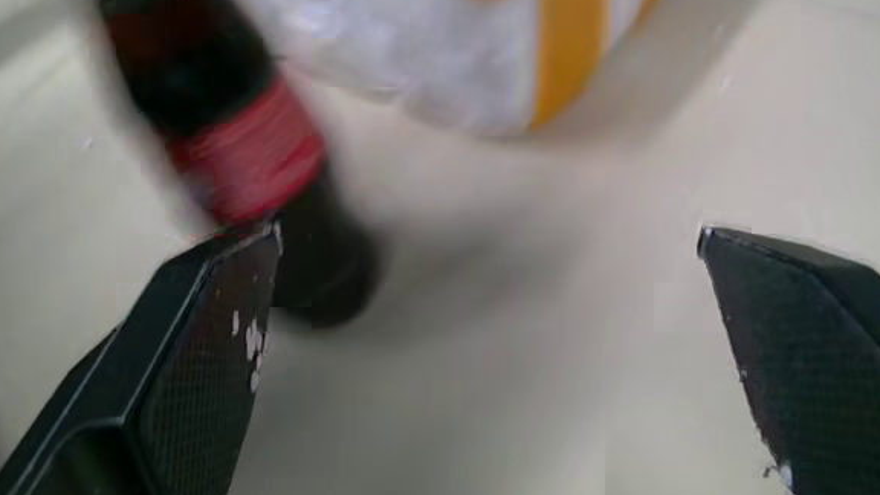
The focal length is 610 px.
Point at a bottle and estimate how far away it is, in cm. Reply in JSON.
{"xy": [242, 141], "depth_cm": 16.5}
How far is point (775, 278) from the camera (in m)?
0.080
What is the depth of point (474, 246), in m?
0.247
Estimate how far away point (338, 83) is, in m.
0.323
